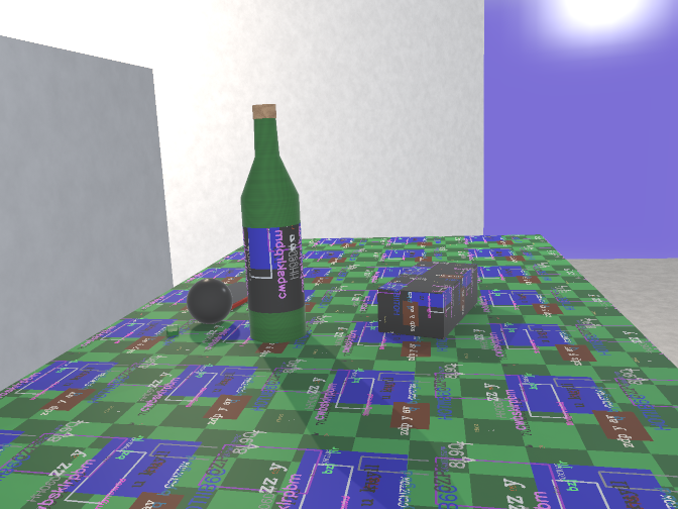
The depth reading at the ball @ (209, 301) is 83.4cm.
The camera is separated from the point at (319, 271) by 118.8cm.
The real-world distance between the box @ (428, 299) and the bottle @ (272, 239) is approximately 20.8cm.
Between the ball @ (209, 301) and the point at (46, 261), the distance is 46.9cm.
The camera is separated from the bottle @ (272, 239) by 75.2cm.
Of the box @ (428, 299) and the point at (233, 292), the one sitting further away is the point at (233, 292).
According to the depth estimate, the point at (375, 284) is 106.6cm from the camera.
